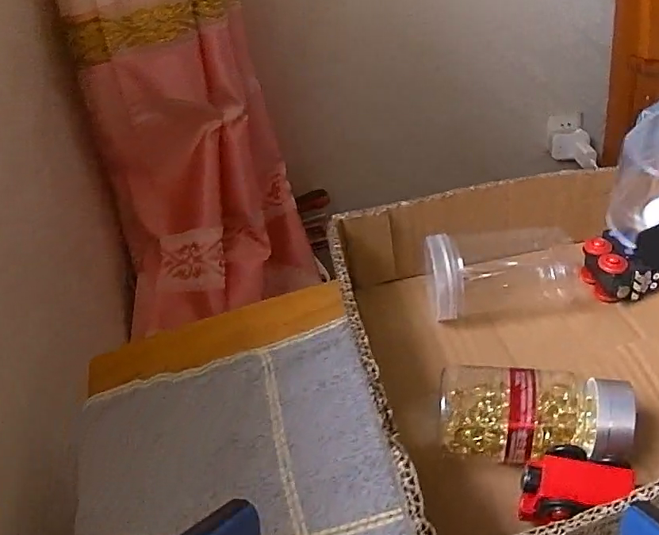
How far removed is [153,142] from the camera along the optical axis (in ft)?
2.40

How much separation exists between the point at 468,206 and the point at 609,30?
0.94 metres

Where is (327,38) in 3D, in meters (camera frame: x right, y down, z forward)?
(-0.016, -0.410, 1.003)

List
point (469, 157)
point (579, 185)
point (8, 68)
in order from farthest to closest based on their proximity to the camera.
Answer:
point (469, 157)
point (8, 68)
point (579, 185)

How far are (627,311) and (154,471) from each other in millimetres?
311

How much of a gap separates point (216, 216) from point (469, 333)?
0.48 m

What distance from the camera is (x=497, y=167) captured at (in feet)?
3.98

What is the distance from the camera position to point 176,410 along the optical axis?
35.6cm

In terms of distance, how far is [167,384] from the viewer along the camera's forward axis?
376 millimetres

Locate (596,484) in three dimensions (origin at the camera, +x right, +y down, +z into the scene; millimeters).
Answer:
(104, 84, 204)

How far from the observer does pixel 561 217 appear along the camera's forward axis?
1.319 ft

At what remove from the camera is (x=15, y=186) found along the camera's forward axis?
49.0 cm

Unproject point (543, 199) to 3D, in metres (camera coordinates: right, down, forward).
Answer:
(0.146, -0.051, 0.392)

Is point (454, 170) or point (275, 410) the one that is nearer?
point (275, 410)

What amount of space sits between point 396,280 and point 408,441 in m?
0.14

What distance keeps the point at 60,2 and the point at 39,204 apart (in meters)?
0.26

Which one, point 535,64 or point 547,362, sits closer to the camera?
point 547,362

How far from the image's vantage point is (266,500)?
0.964 feet

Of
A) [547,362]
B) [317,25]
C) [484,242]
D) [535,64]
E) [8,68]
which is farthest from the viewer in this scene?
[535,64]

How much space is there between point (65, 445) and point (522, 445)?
15.15 inches

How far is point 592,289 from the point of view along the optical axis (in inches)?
14.53

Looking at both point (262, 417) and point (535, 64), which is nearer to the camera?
point (262, 417)

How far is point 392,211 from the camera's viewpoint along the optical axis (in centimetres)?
37.9
